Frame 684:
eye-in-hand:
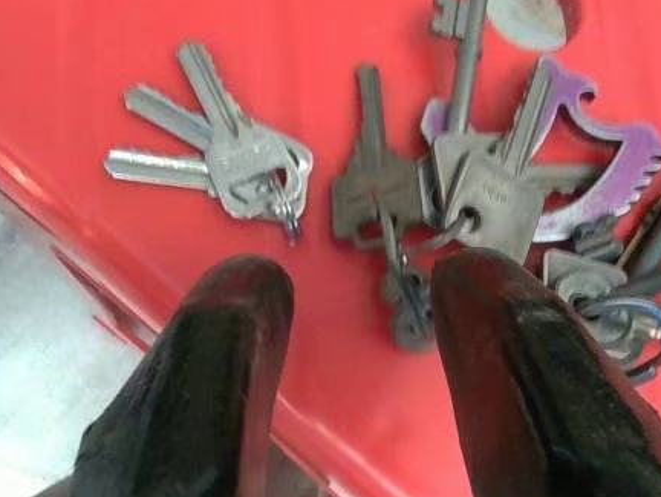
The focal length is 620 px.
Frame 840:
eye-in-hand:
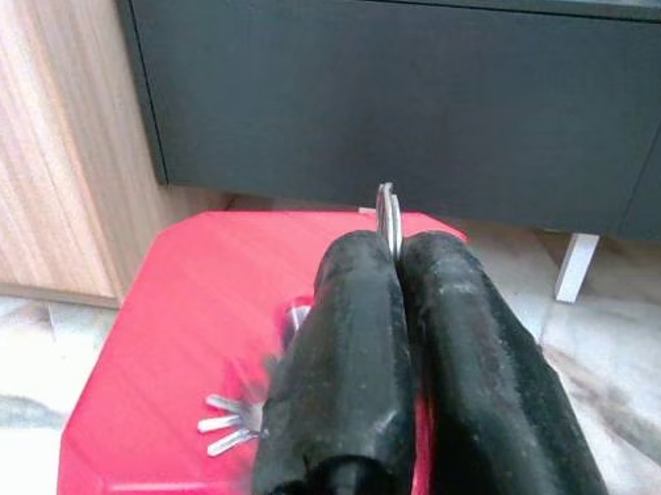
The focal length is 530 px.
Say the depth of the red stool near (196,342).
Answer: Around 365 mm.
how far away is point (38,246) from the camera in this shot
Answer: Around 892 mm.
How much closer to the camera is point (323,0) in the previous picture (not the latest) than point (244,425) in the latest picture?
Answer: 147 mm.
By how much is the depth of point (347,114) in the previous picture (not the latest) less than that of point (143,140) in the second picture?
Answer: 767 mm.
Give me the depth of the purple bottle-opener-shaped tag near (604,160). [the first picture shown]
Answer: Around 161 mm.
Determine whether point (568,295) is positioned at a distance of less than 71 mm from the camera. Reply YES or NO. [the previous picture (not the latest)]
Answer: NO.
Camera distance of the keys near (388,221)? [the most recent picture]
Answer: Around 105 mm.
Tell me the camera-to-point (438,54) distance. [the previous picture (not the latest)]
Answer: Around 163 mm.
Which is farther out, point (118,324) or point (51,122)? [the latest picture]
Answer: Point (51,122).
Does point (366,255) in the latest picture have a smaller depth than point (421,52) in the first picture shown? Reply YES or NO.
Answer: YES.
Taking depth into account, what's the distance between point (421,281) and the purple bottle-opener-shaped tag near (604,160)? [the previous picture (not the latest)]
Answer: Around 65 mm.
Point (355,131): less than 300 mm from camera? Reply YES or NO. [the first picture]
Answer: YES.
